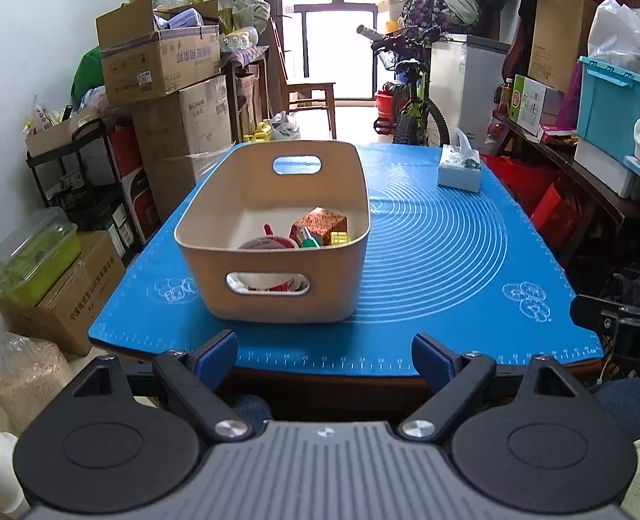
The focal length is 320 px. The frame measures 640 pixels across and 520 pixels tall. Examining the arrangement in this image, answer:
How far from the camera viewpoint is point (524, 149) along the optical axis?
3.832 ft

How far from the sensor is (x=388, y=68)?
4.787 ft

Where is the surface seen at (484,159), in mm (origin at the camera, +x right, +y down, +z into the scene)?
(686, -420, 1168)

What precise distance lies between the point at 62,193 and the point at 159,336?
1.034 meters

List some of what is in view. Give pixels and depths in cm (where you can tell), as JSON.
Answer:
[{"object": "blue mat", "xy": [432, 254], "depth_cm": 43.5}, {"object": "glittery red-gold cube", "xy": [321, 224], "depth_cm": 42.9}, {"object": "small yellow block", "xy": [339, 238]}]

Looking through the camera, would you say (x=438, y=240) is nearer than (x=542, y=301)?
No

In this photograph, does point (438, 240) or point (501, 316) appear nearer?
point (501, 316)

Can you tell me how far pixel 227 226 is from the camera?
0.453 m

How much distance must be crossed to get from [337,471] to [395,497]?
0.45 inches

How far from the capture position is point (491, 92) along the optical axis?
1.277m

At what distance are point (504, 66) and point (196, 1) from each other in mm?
1750

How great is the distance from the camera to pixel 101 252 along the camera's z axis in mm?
903

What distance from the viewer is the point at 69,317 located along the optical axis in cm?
73.5

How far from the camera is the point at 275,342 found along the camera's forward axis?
12.95 inches

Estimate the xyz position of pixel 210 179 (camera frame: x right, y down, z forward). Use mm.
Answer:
(-144, -105, 395)

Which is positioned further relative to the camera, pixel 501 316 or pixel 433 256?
pixel 433 256

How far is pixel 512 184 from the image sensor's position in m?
1.072

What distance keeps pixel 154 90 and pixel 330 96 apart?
1.361 m
